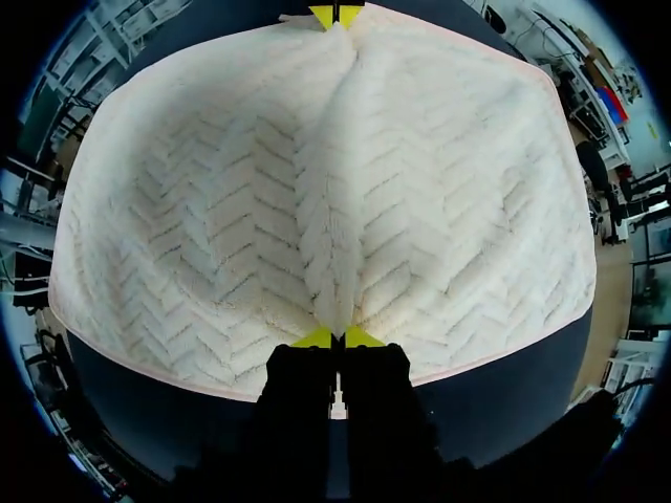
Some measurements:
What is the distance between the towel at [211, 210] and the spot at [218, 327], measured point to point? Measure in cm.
about 7.2 centimeters
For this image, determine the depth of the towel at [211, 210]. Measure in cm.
about 12.0 centimeters
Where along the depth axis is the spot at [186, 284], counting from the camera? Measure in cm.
about 11.1 centimeters
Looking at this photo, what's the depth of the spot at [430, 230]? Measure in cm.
about 11.6 centimeters
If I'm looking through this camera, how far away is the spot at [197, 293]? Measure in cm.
about 11.1 centimeters
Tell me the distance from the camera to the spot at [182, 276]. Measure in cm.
about 11.2 centimeters
